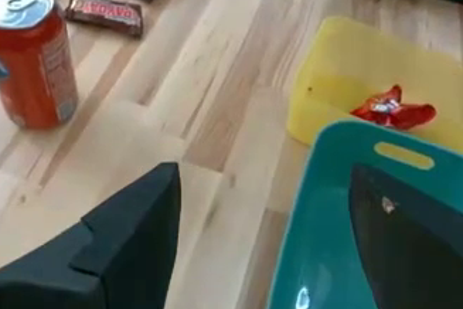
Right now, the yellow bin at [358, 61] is 15.9in from the gripper tips.
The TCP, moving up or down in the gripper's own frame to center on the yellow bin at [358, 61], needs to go 2.6in down.
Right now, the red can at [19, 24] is 11.1in from the gripper tips.
